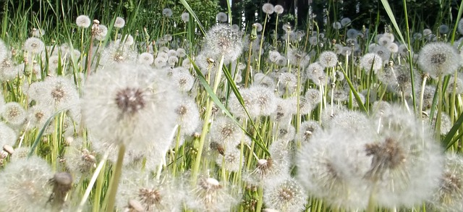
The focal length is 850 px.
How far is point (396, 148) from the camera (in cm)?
60.1
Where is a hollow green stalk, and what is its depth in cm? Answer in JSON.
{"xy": [207, 123], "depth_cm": 78.5}
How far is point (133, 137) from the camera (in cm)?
58.6
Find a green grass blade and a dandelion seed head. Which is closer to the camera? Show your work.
Green grass blade: pixel (224, 108), depth ≈ 75.1 cm
Dandelion seed head: pixel (438, 59), depth ≈ 102.5 cm
Comparison: 75.1 < 102.5
Closer: green grass blade
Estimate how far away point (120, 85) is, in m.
0.61
